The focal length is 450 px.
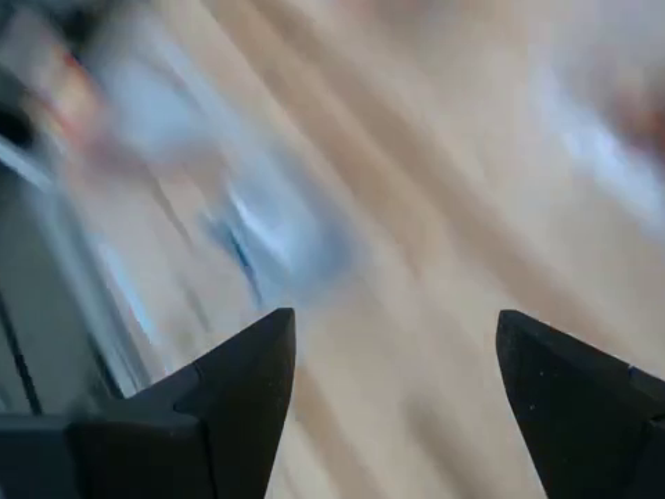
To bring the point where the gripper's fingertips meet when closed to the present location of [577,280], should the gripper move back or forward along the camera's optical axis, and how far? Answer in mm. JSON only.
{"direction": "forward", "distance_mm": 220}

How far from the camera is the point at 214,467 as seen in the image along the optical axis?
0.064m

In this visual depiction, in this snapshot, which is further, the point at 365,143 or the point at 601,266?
the point at 365,143

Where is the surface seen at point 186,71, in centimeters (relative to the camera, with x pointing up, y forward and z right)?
(24.7, 63.3, -20.2)

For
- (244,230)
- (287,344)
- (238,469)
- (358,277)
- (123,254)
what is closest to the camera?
(238,469)

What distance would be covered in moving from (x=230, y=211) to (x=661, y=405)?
508mm

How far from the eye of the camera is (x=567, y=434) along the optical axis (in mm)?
76

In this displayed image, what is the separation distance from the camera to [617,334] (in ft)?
1.005

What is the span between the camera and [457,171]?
1.312ft

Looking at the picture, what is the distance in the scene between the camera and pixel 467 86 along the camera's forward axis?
0.413m

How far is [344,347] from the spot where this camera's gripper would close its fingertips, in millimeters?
321

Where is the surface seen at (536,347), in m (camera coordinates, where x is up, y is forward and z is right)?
(-0.019, 0.084, 0.039)

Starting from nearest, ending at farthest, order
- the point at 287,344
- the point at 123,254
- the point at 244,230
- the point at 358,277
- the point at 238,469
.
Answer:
1. the point at 238,469
2. the point at 287,344
3. the point at 358,277
4. the point at 244,230
5. the point at 123,254

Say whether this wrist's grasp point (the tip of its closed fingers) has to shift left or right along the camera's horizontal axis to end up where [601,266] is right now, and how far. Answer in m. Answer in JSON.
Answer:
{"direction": "right", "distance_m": 0.183}

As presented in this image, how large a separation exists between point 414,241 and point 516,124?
0.439 ft

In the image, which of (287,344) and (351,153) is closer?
(287,344)

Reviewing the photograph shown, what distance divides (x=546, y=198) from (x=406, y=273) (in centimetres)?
13.3

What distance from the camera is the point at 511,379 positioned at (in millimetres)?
96

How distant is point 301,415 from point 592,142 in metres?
0.348

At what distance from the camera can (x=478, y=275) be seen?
0.369 metres

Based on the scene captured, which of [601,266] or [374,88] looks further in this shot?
[374,88]

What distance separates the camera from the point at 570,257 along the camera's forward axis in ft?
1.096

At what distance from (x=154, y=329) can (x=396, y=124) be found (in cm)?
37.6

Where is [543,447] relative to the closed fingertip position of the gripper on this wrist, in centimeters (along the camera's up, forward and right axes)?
(-1.8, -2.5, 2.4)

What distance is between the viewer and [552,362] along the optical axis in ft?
0.259

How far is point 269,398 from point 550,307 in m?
0.305

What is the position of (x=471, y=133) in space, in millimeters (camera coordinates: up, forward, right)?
(104, 400, 126)
